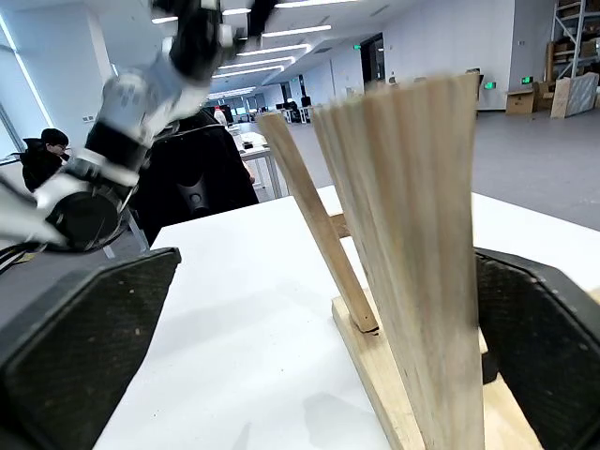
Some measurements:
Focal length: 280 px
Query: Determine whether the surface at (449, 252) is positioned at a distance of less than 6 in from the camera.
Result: yep
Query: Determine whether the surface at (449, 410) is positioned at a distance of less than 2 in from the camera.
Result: nope
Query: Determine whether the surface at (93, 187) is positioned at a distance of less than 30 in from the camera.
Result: yep
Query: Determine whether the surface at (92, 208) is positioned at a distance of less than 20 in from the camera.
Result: yep
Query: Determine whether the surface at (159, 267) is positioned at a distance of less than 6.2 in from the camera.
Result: yep
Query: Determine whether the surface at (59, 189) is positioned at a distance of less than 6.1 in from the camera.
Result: nope
